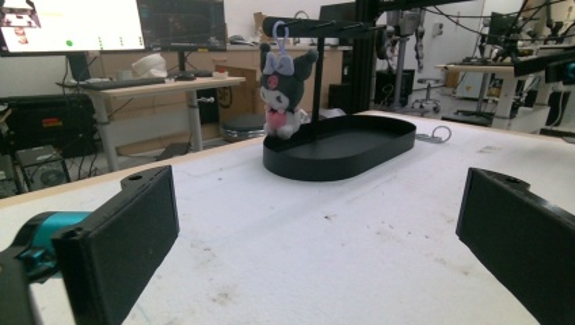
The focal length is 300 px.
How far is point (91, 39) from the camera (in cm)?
143.0
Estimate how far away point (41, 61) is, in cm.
242.0
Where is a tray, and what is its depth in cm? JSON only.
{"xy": [338, 145], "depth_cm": 50.2}
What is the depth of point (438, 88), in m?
4.280
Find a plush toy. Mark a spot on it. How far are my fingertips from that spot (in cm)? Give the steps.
Where the fingertips would meet: pixel (312, 181), depth ≈ 11.4 cm
Plush toy: pixel (286, 71), depth ≈ 39.4 cm
Ahead = object depth - fingertip depth = 39.4 - 11.4 = 28.0 cm
Right of the fingertips ≈ -1.1 cm
Down from the fingertips ≈ -13.0 cm
Total distance = √(ahead² + right² + down²) = √(28.0² + (-1.1)² + (-13.0)²) = 30.9 cm
